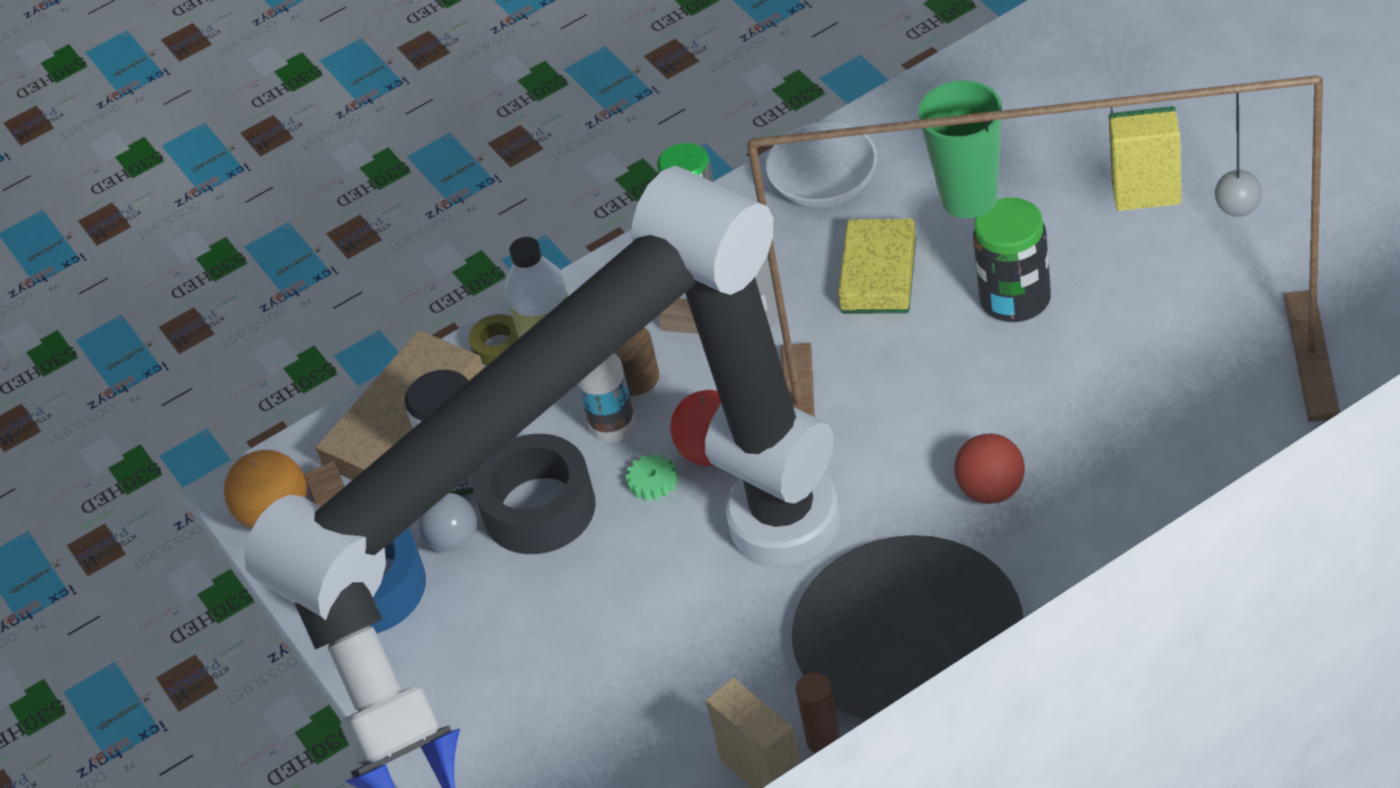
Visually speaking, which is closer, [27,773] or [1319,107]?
[1319,107]

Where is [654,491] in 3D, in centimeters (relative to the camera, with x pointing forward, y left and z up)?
(277.5, 4.4, -9.4)

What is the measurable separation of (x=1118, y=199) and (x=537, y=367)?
21.98 inches

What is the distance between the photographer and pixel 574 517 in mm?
2749

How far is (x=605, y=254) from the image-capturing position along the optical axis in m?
3.010

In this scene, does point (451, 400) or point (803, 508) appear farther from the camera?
point (803, 508)

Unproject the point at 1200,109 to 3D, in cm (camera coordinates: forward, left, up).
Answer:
(302.3, -52.6, 29.9)

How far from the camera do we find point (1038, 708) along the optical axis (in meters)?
2.250

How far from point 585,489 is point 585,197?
161.0 cm

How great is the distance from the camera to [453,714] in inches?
104.52

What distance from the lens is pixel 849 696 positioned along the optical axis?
258.8 cm

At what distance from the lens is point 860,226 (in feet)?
9.656

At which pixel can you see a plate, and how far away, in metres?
(898, 617), 2.649 metres

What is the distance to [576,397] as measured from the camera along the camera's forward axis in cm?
288.6

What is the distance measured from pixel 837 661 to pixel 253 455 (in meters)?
0.616

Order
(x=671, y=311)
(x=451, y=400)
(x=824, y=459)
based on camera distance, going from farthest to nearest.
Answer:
(x=671, y=311) > (x=824, y=459) > (x=451, y=400)

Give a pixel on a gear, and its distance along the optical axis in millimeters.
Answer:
(652,477), 2787 millimeters

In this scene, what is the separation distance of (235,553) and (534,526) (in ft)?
1.024

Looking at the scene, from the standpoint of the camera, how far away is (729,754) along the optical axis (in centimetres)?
254.8
